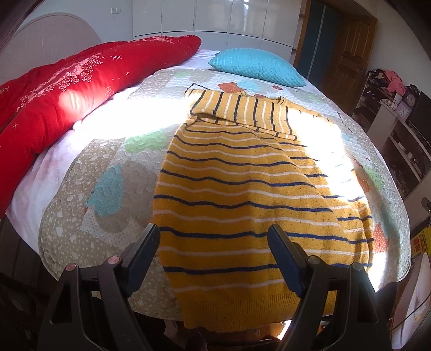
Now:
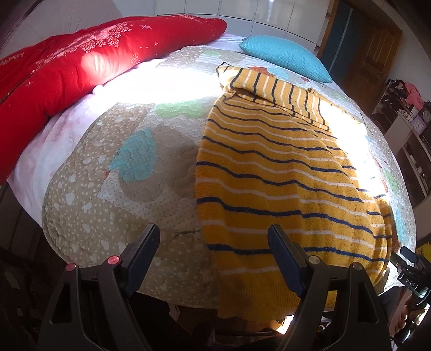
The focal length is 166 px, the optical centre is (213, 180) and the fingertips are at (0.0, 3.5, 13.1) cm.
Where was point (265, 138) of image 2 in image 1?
[222, 161]
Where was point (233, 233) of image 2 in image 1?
[185, 256]
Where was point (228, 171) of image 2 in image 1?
[181, 200]
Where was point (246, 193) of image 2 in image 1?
[198, 220]
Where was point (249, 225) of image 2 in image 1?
[200, 249]
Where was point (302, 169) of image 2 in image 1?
[258, 188]
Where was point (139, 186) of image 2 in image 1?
[110, 220]
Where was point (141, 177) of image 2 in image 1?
[112, 211]
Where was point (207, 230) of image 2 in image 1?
[160, 255]
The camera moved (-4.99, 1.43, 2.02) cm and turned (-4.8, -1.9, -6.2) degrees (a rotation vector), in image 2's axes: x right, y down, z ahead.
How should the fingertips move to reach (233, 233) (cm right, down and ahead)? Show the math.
Same point in image 1: (185, 256)
Lens distortion: too large to triangulate
Depth ~ 14.8 cm
Right of the camera = (x - centre x) * depth / focal length = (233 - 213) * 14.8 / 166 = 1.8 cm
Down from the camera = (y - centre y) * depth / focal length = (233 - 180) * 14.8 / 166 = 4.7 cm
Offset = (right, down, depth) - fingertips = (1.8, 4.7, 14.8) - (0.0, 3.5, 13.1) = (1.8, 1.2, 1.7) cm
Between the fingers? maybe
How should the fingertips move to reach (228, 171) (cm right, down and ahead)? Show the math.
Same point in image 1: (181, 200)
Lens distortion: small
Corrected for the turn = (181, 200) rotated by (4.8, 1.9, 6.2) degrees = (186, 183)
Shift in x = 186 - 228 = -42 px
Pixels from centre = 186 - 213 = -27 px
Depth = (focal length * move right - pixels from centre * move ahead) / shift = (166 * (-4.99) - (-27) * 2.02) / (-42) = (-828.34 - (-54.54)) / (-42) = -773.8 / (-42) = 18.4 cm
Right of the camera = (x - centre x) * depth / focal length = (228 - 213) * 18.4 / 166 = 1.7 cm
Down from the camera = (y - centre y) * depth / focal length = (171 - 180) * 18.4 / 166 = -1.0 cm
Offset = (right, down, depth) - fingertips = (1.7, -1.0, 18.4) - (0.0, 3.5, 13.1) = (1.7, -4.5, 5.3) cm
Between the fingers? no
